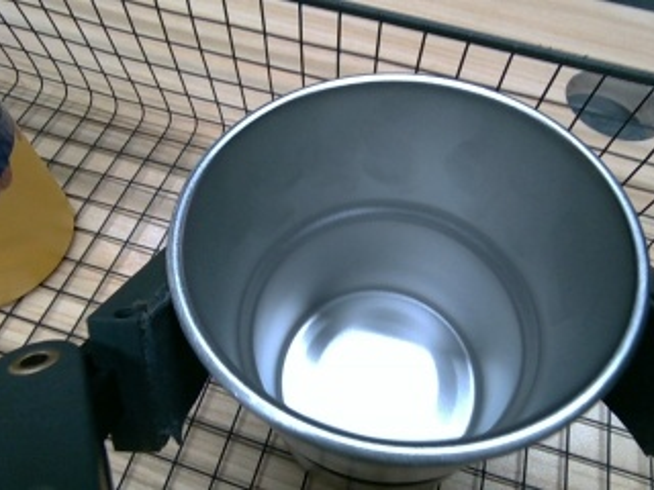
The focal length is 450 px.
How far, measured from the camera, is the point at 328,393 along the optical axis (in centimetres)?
11.2

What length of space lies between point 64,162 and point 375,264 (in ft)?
0.495

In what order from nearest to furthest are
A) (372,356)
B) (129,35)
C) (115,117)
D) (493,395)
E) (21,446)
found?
(21,446)
(493,395)
(372,356)
(115,117)
(129,35)

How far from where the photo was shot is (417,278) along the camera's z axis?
0.119m

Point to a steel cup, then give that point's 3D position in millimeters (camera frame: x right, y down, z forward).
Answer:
[407, 276], at (22, 9, 120)

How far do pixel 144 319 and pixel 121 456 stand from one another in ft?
0.322

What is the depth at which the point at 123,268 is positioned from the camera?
0.169m

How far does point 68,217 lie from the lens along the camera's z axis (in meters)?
0.170

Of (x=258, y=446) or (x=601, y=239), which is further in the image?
(x=258, y=446)

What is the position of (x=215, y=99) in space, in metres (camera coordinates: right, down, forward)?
(-0.047, -0.062, 0.192)

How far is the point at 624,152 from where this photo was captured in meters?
0.197

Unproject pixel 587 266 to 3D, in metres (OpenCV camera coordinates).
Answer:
(0.047, 0.004, 0.077)

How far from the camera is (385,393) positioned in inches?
4.40

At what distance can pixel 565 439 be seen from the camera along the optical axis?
139 millimetres

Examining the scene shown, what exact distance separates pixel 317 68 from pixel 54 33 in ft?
0.446

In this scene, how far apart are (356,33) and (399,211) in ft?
0.544

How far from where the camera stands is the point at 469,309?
11.1 centimetres

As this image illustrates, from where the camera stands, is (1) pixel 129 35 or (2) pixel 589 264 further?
(1) pixel 129 35
